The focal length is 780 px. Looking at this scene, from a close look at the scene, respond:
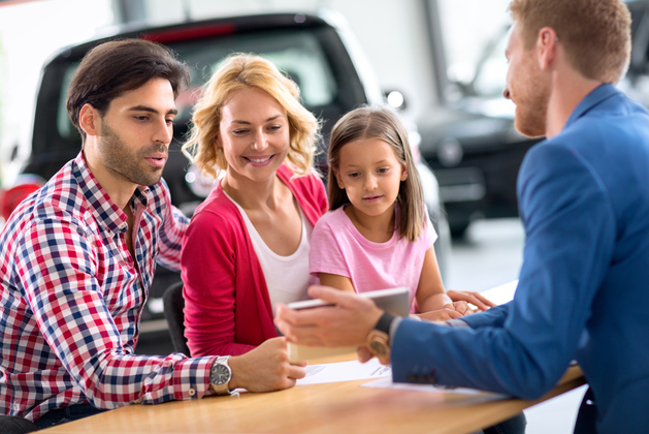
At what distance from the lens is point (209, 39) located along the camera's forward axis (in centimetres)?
353

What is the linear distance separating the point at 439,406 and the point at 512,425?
2.81 feet

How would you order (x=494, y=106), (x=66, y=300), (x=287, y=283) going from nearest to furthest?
1. (x=66, y=300)
2. (x=287, y=283)
3. (x=494, y=106)

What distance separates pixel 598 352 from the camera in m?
1.40

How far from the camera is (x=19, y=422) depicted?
1.71 meters

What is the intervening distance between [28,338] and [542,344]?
4.47 feet

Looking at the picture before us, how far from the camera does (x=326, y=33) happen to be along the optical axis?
11.7 feet

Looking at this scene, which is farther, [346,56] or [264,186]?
[346,56]

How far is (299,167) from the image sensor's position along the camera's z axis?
253 cm

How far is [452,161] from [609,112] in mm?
5532

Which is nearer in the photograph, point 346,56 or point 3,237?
point 3,237

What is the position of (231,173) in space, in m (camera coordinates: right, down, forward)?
(-0.28, -0.13, 2.33)

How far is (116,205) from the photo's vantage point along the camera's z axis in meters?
2.11

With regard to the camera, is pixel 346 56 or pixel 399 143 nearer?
pixel 399 143

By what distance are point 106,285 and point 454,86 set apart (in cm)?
688

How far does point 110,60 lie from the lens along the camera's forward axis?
83.3 inches

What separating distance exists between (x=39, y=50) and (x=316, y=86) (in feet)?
24.6

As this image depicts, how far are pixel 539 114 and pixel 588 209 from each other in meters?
0.38

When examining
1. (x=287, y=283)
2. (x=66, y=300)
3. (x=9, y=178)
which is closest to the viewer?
(x=66, y=300)

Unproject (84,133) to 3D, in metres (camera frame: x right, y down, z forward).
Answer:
(-0.72, -0.25, 2.32)

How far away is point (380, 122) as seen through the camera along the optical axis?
2359mm

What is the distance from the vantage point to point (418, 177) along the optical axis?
2.42 meters

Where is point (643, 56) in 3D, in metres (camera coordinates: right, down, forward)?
(2.95, -1.49, 7.17)
